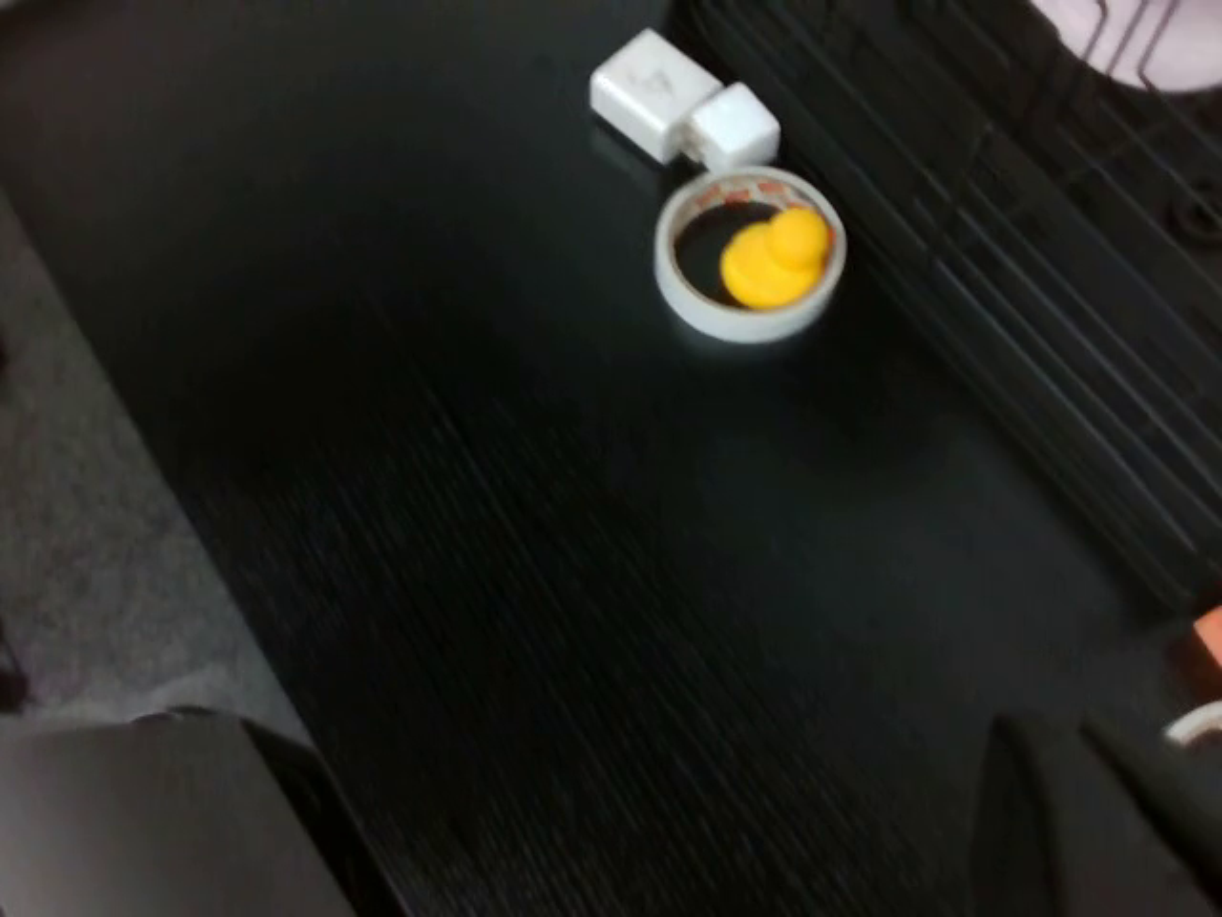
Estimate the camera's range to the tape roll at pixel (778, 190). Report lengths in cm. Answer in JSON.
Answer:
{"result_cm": 59.4}
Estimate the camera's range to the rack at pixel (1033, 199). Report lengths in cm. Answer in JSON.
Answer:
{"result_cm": 59.7}
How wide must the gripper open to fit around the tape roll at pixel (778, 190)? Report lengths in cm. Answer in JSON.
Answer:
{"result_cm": 9.4}
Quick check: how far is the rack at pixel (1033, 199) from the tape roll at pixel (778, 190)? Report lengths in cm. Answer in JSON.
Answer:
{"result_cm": 13.1}
